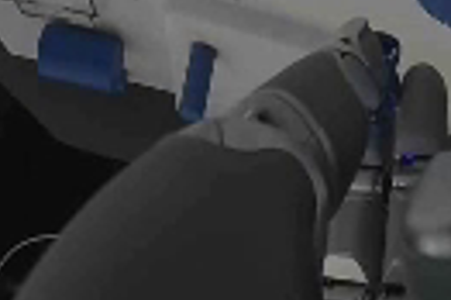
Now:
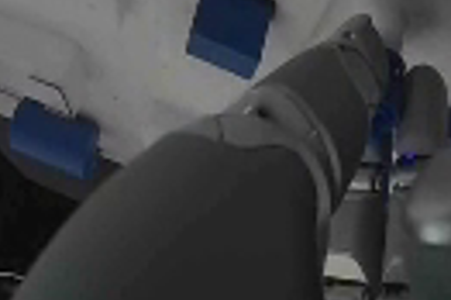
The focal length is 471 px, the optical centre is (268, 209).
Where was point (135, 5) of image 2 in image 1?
out of view
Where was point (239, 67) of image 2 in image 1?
out of view
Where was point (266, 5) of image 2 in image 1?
out of view
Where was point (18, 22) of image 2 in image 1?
out of view
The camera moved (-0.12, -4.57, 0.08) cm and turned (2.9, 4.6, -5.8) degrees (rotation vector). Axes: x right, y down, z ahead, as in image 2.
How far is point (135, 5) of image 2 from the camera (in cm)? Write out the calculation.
Match in image 1: out of view, so can't triangulate
Estimated depth: about 17.2 cm
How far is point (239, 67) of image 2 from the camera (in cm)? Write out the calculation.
Match in image 1: out of view, so can't triangulate
Estimated depth: about 13.7 cm
